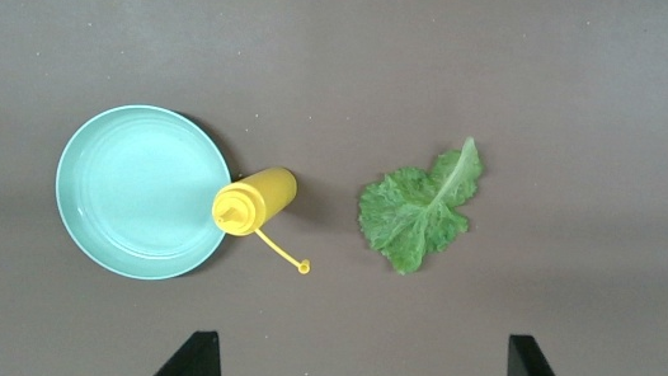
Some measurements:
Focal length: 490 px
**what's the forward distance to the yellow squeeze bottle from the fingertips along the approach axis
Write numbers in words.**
Twenty-six centimetres.

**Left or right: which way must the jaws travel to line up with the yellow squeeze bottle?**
Left.

